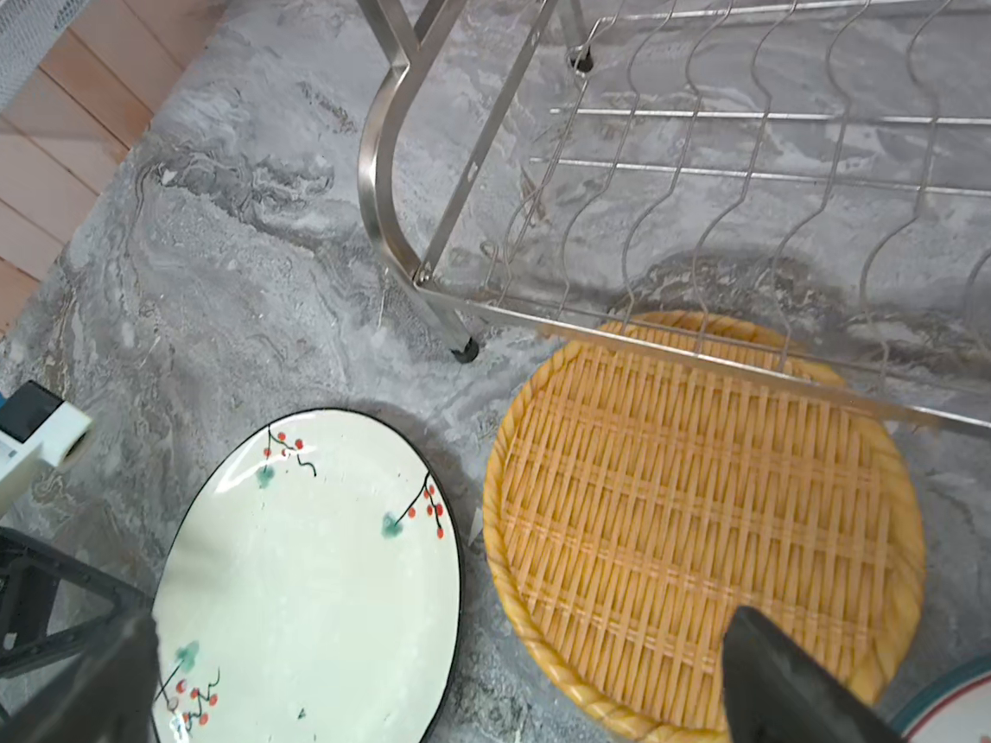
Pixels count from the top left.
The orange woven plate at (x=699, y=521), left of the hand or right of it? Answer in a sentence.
Aligning the TCP with the orange woven plate at (x=699, y=521) requires a shift to the right.
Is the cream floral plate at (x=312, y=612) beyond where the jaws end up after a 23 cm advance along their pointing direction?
no
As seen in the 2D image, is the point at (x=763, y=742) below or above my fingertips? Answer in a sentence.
In the 2D image, the point at (x=763, y=742) is below the fingertips.
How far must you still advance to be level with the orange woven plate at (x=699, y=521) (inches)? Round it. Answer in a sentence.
The gripper's remaining advance to be level with the orange woven plate at (x=699, y=521) is 5 in.
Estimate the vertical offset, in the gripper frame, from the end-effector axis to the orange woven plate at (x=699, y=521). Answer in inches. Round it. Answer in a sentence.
The gripper's vertical error to the orange woven plate at (x=699, y=521), expressed in its own frame, is 4 in down.
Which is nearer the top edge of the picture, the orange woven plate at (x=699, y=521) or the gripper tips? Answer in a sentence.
The orange woven plate at (x=699, y=521) is nearer the top of the picture than the gripper tips.
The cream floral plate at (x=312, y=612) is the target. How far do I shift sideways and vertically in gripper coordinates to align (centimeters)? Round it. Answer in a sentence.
Aligning the claw with the cream floral plate at (x=312, y=612) in the end effector's frame takes 7 cm left and 20 cm down.
